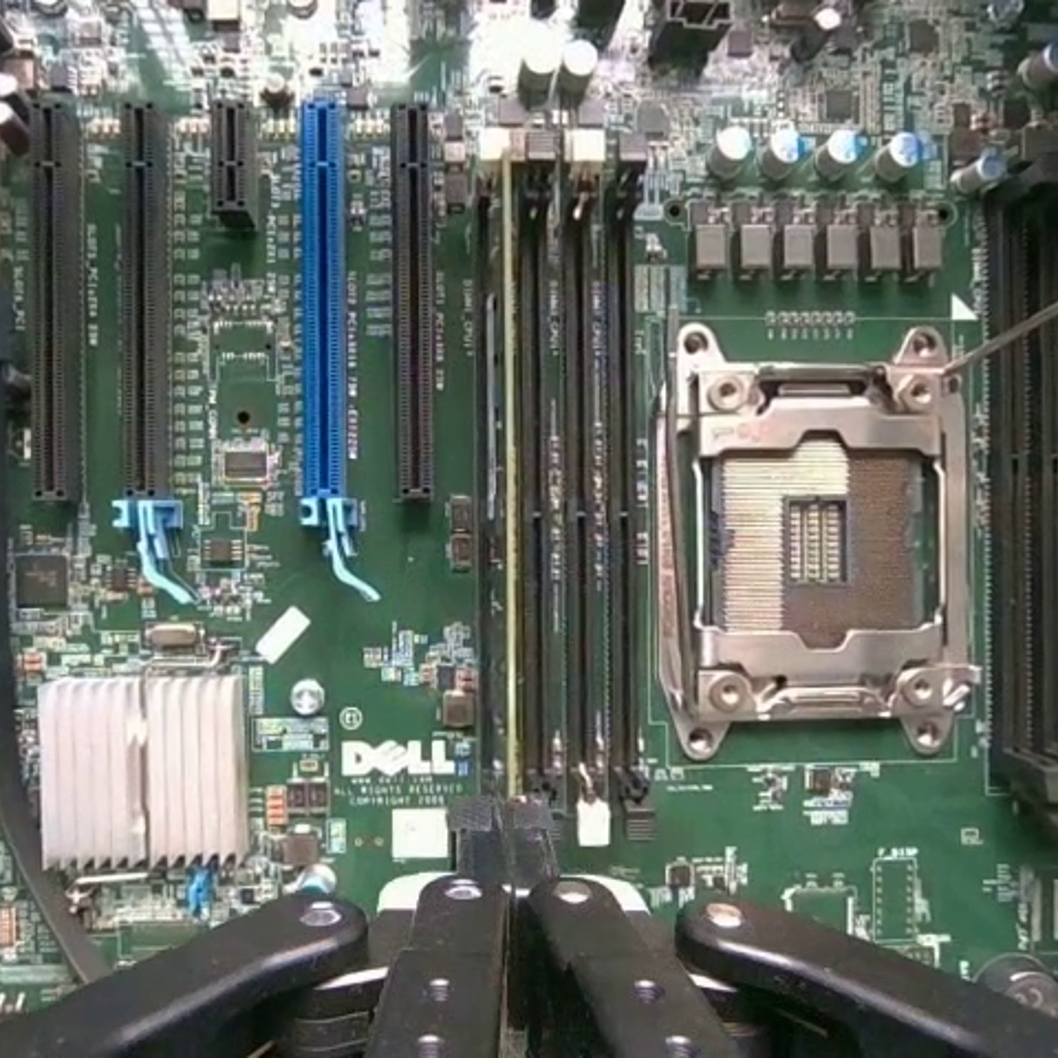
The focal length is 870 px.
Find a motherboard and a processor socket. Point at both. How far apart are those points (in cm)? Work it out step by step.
Motherboard: pixel (505, 419), depth ≈ 19.4 cm
Processor socket: pixel (810, 479), depth ≈ 20.5 cm
Gap across the image ≈ 7.4 cm
Depth gap = 20.5 − 19.4 = 1.1 cm
Straight-line distance = √(gap across the image² + depth gap²) = √(7.4² + 1.1²) = 7.5 cm
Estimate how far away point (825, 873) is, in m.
0.208
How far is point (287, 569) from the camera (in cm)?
20.3
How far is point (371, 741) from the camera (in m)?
0.204
